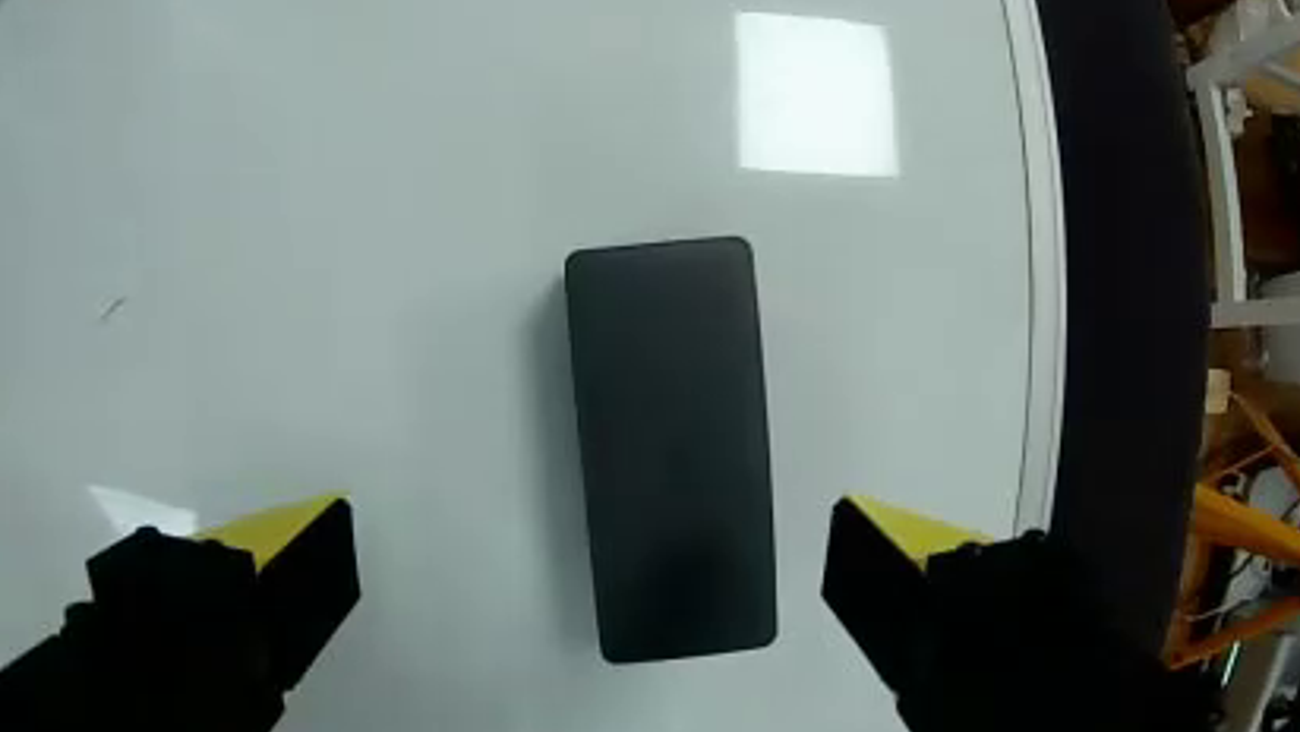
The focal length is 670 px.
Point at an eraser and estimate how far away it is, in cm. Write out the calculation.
Pixel: (673, 446)
Edge pixels: (578, 459), (767, 441)
Apparent size = √((767 - 578)² + (459 - 441)²) = 190 px
Physical size ≈ 4.5 cm
Depth = focal length × physical size / apparent size = 670 × 4.5 / 190 = 15.9 cm
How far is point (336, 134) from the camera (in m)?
0.203
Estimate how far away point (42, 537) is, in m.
0.195
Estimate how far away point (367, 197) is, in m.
0.201
